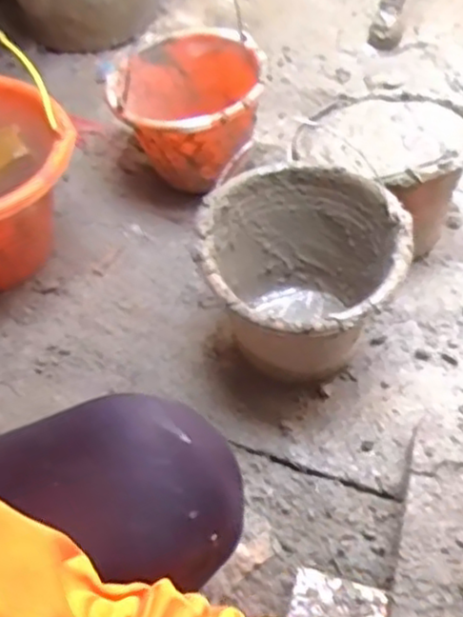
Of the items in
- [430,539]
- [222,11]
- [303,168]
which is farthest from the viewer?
[222,11]

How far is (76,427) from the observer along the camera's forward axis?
0.344 metres

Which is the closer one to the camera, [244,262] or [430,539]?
[430,539]

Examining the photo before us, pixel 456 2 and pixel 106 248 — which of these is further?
pixel 456 2

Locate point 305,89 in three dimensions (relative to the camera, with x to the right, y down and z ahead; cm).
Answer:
(13.8, -40.7, 135.8)

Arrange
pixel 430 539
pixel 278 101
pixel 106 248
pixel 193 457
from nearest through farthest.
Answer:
pixel 193 457 → pixel 430 539 → pixel 106 248 → pixel 278 101

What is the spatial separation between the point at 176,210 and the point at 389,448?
21.56 inches

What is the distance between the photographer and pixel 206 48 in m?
1.109

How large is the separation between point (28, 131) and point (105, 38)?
1.822 feet

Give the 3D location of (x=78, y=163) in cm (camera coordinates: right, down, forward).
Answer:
(-25.3, -23.6, 117.6)

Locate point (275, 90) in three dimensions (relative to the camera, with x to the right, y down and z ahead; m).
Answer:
(0.080, -0.391, 1.316)

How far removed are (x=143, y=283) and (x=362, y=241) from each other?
32.8 cm

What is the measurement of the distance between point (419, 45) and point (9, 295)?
92.1cm

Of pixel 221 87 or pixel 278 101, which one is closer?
pixel 221 87

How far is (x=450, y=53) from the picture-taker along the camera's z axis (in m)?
1.368

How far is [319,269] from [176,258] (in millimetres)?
235

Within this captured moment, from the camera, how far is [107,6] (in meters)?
1.355

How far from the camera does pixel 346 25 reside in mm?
1462

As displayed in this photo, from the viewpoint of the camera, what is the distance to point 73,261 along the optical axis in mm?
1031

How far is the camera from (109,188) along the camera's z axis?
116.4cm

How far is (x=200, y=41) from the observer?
1106mm

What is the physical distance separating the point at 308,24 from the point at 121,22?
0.395 metres

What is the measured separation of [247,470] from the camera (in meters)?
0.792
